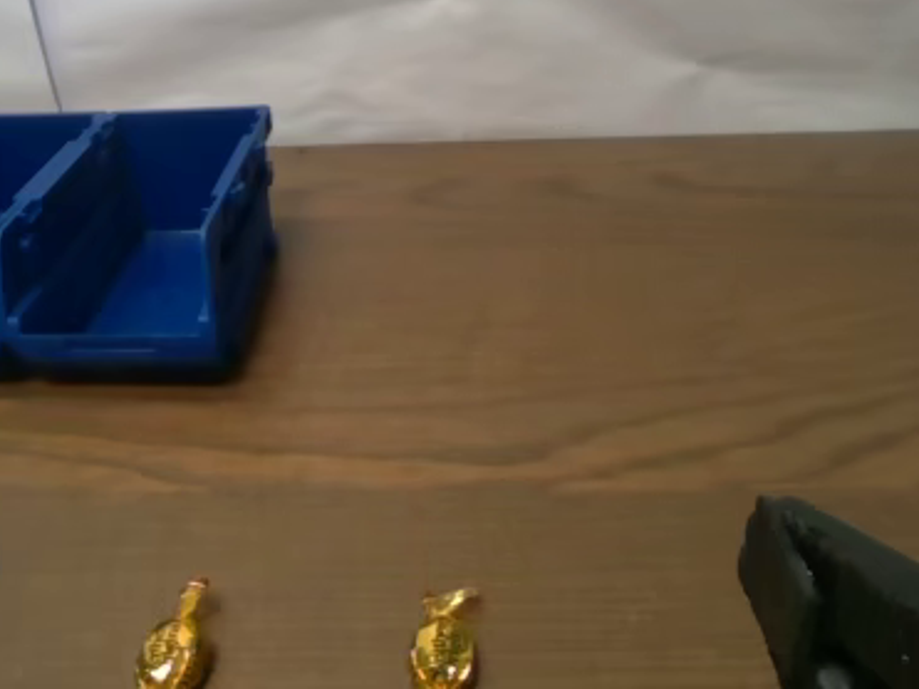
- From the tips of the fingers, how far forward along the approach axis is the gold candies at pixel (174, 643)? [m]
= 0.092
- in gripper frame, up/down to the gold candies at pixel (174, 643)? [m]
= 0.157 down
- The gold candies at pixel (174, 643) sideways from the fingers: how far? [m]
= 0.066 left
